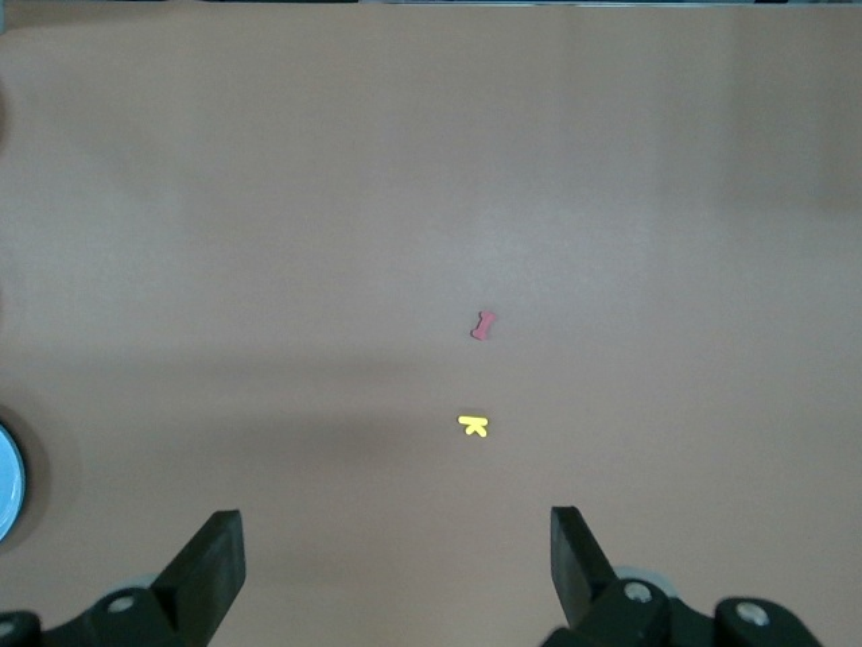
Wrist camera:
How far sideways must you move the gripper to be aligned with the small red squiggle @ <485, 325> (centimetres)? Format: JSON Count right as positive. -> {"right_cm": 7.5}
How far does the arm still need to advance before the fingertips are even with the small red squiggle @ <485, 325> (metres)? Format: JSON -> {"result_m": 0.443}
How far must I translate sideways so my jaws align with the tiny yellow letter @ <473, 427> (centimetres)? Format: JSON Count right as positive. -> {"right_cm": 6.1}
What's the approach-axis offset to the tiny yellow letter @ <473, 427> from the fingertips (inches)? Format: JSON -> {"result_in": 17.0}
